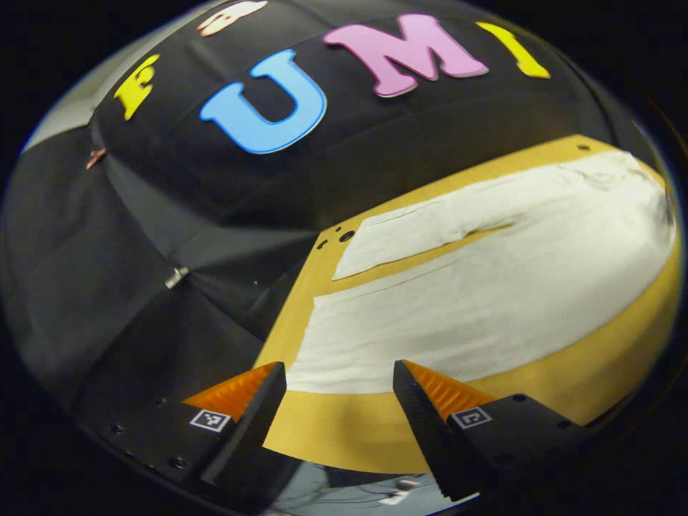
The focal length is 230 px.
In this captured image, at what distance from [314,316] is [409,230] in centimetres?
30.6

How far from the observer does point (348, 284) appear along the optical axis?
0.480 meters

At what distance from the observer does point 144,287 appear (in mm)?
611

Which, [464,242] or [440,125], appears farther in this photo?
[440,125]

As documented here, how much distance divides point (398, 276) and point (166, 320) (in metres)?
0.821

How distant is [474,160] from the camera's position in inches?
22.13

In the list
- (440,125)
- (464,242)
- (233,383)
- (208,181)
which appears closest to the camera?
(233,383)

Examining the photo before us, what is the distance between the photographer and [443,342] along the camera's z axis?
0.251 meters

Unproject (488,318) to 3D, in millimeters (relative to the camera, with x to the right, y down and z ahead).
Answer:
(181, 84, 236)

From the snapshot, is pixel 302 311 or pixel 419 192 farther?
pixel 419 192

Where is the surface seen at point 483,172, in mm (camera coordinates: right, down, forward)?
(403, -282, 530)

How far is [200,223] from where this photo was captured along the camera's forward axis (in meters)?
0.716

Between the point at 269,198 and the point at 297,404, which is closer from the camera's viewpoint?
the point at 297,404

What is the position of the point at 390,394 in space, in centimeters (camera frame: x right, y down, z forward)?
(5.8, 18.8, 22.9)

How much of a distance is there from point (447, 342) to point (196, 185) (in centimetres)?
83.5

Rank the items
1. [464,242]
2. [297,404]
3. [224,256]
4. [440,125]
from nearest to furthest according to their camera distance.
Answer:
[297,404] → [464,242] → [440,125] → [224,256]

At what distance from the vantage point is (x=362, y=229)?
0.668 metres

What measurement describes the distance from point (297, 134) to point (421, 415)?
0.640m

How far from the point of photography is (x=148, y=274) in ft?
2.058

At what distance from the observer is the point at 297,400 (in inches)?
11.33

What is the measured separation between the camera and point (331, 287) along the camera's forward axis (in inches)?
20.07

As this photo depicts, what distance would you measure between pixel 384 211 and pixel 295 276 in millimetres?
452

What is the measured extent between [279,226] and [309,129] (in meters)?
0.425
